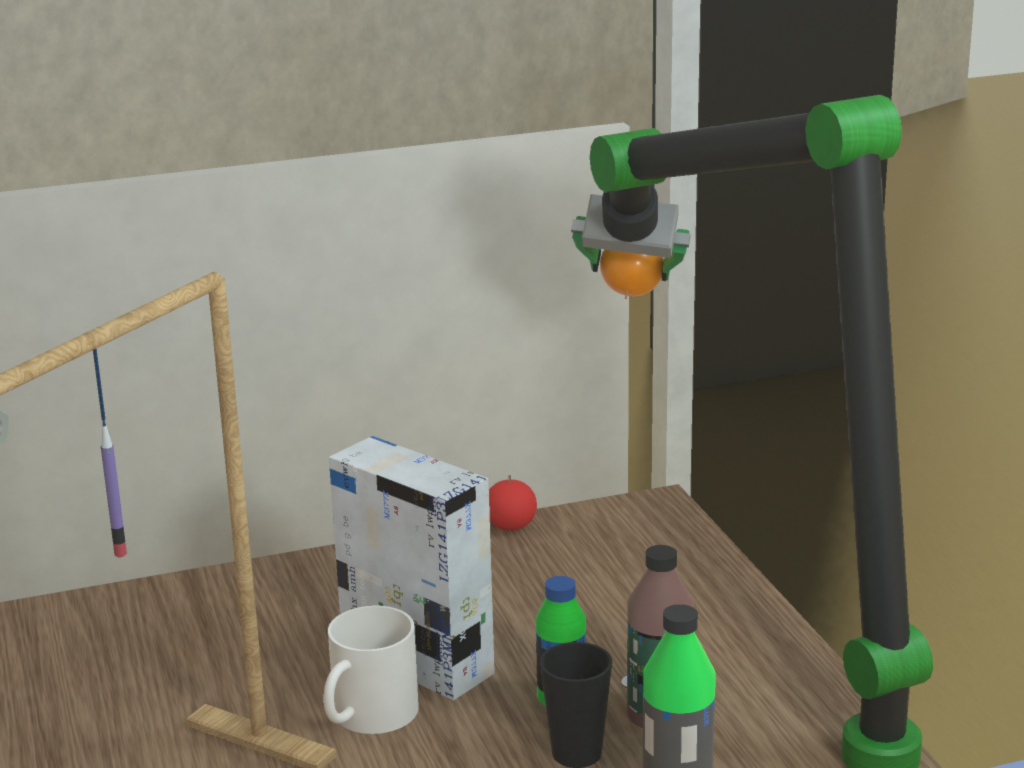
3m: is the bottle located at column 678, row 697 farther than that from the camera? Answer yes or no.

no

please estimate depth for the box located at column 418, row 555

1.73m

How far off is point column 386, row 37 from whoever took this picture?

4.84m

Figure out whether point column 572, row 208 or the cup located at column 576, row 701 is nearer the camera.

the cup located at column 576, row 701

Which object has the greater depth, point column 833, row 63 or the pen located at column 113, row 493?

point column 833, row 63

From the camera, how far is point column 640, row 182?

1.74m

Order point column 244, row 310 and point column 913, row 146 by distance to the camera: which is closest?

point column 244, row 310

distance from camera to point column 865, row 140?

1.48m

